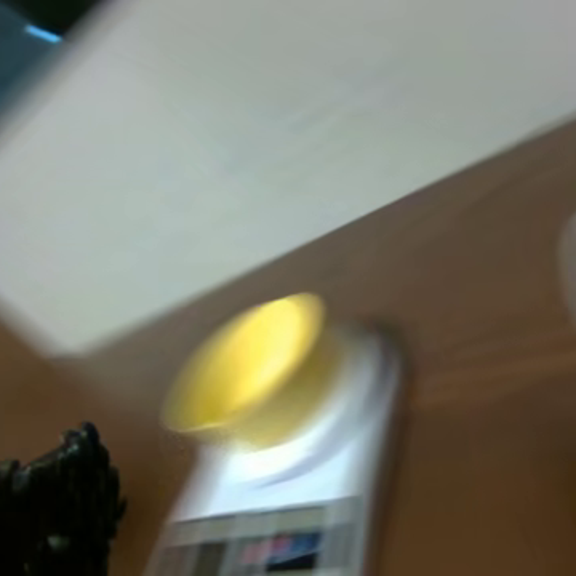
> how much to move the arm left or right and up or down so it lines up with the scale at (x=272, y=514)
Measure in cm. Return JSON. Count right and up as positive.
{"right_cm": -5.2, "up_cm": -17.9}
> Should the jaws be shifted right to match up with the yellow scoop at (x=240, y=373)? Return JSON.
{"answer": false}
> Suppose you drive the end effector forward by 34 centimeters. Would you still come up short of the scale at (x=272, y=514)? Return JSON.
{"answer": false}
